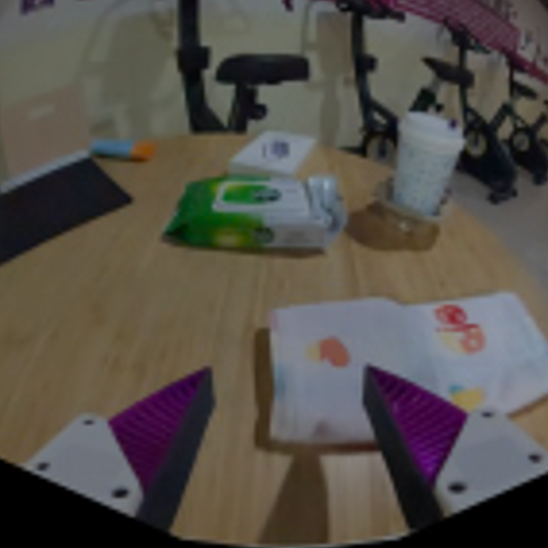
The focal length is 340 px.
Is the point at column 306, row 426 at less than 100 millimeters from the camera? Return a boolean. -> false
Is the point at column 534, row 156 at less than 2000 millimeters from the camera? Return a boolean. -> false
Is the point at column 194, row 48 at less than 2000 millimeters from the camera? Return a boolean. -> true
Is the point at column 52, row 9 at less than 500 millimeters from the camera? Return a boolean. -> false
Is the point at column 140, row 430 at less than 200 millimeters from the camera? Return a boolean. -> true
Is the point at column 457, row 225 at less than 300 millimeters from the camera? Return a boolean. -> false
